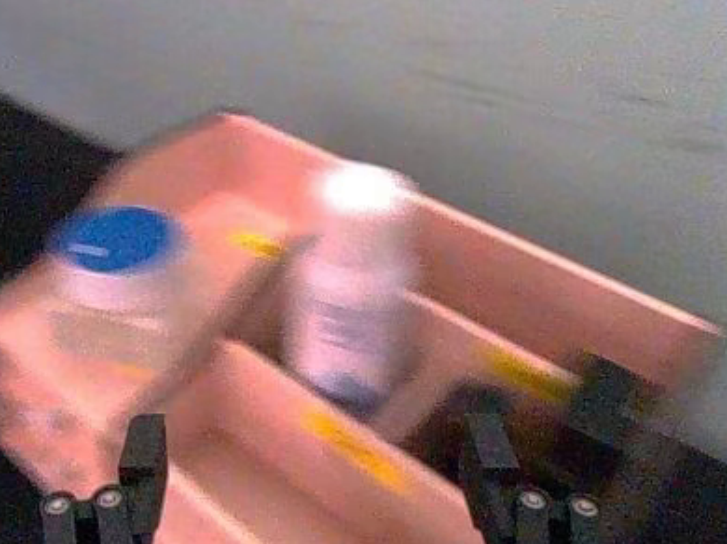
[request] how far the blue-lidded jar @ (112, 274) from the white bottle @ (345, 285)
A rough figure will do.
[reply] About 98 mm
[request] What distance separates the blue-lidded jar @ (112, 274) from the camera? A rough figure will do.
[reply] About 293 mm
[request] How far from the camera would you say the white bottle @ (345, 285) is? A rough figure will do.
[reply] About 275 mm
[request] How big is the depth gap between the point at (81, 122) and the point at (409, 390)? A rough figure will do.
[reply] About 318 mm
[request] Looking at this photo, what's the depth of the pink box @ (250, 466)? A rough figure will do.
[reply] About 343 mm
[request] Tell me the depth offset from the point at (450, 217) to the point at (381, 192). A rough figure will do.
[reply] About -94 mm
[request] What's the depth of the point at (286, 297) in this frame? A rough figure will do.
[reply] About 348 mm
